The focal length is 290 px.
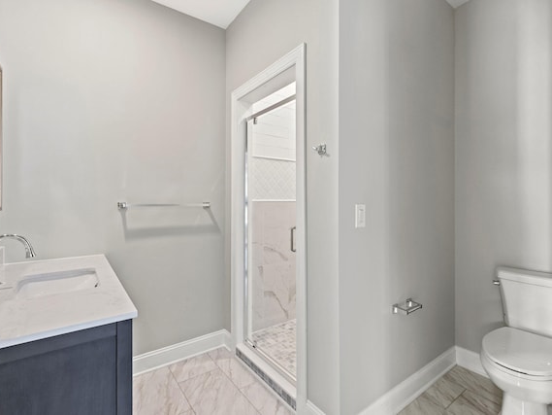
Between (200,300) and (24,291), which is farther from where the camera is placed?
(200,300)

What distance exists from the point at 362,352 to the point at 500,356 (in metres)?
0.67

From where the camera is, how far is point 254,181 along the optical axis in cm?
248

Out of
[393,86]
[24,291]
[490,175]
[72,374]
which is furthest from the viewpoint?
[490,175]

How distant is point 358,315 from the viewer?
148cm

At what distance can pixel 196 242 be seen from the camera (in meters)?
2.29

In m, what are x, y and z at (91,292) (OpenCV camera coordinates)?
(-0.72, 0.33, 1.13)

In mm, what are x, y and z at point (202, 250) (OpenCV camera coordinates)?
(-591, 342, 2322)

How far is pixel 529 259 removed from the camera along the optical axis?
1.80 m

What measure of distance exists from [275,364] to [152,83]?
216 centimetres

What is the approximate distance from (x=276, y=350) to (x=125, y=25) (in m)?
2.62

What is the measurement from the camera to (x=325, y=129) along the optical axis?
145 centimetres

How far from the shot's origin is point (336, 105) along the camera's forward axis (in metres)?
1.39

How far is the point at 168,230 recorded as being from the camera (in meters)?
2.16

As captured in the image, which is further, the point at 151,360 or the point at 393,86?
the point at 151,360

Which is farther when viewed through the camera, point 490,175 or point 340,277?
point 490,175

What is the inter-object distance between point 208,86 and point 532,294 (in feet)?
8.60

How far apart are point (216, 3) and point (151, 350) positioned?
2557mm

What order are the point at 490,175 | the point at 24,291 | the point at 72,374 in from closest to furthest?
the point at 72,374 < the point at 24,291 < the point at 490,175

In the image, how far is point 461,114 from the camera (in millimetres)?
2118

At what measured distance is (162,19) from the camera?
6.96 feet

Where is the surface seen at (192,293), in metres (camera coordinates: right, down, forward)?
(-0.66, 0.67, 2.28)

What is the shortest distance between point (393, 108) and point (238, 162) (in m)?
1.17
